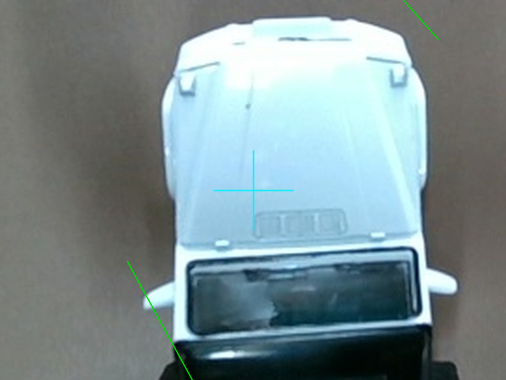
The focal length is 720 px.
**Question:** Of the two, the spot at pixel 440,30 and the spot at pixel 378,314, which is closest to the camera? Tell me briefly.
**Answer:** The spot at pixel 378,314 is nearer.

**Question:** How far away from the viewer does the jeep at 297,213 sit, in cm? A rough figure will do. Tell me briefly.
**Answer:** It's 13 centimetres away.

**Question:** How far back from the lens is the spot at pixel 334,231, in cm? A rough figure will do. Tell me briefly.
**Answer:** Its depth is about 12 centimetres.

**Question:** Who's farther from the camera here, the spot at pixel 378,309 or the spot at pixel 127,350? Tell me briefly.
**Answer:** It would be the spot at pixel 127,350.

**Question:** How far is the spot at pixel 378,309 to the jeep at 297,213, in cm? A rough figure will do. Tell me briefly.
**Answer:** My estimate is 2 centimetres.

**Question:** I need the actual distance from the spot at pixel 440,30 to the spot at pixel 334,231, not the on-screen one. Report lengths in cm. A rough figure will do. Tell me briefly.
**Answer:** Somewhere around 6 centimetres.

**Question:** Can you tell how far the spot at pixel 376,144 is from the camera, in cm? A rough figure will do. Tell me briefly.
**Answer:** The spot at pixel 376,144 sits about 12 centimetres away.

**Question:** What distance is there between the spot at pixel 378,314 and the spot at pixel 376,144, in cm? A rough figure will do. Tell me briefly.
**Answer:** Looks like 3 centimetres.

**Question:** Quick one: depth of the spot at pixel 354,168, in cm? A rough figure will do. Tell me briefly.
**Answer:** 13 centimetres, roughly.

